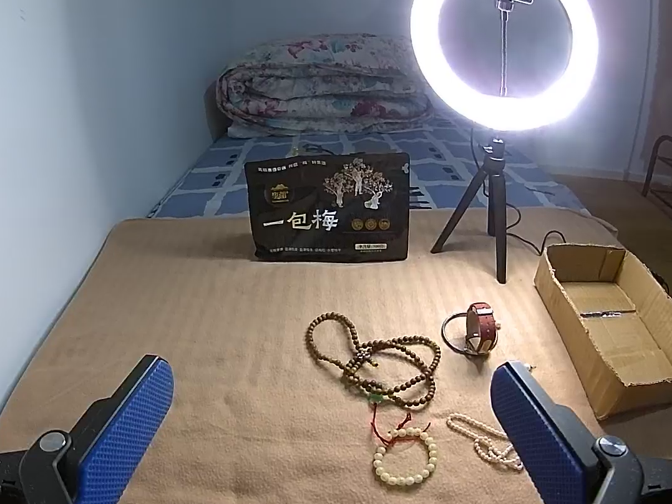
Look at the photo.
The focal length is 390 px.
**Question:** How broad is the black snack bag? [inches] Round it. Number only.
**Answer:** 6

**Question:** Between the tripod and the cardboard box near x=629, y=341, which is at greater depth?
**Answer:** tripod

**Question:** How far does the black snack bag extend at its longest? [inches] Round it. Number only.
**Answer:** 9

